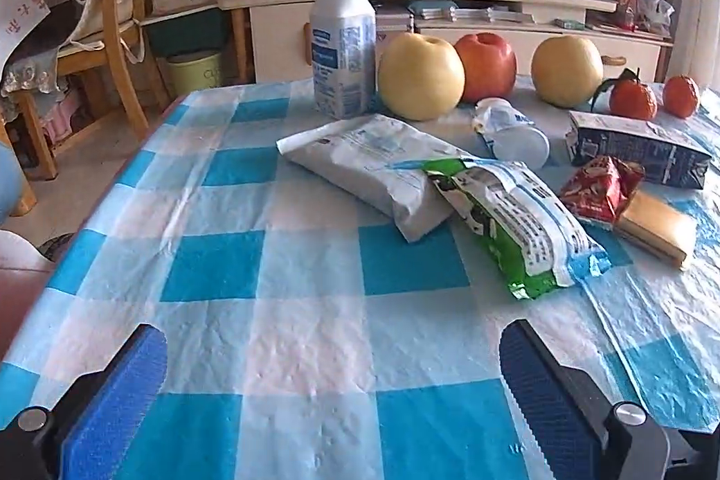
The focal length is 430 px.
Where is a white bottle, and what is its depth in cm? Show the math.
Location: (345, 50)
Opposite edges: (310, 41), (376, 38)
Span in pixels = √((376 - 310)² + (41 - 38)²) = 66 px
Real span ≈ 5.8 cm
Depth = focal length × real span / span in pixels = 430 × 5.8 / 66 = 37.8 cm
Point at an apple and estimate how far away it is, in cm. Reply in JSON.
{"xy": [487, 64], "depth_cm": 37.3}
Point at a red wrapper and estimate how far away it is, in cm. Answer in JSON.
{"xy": [601, 188], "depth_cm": 23.7}
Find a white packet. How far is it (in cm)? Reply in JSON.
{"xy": [376, 174], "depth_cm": 26.7}
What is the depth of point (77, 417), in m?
0.066
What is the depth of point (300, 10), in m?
1.262
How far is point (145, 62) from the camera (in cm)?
141.9
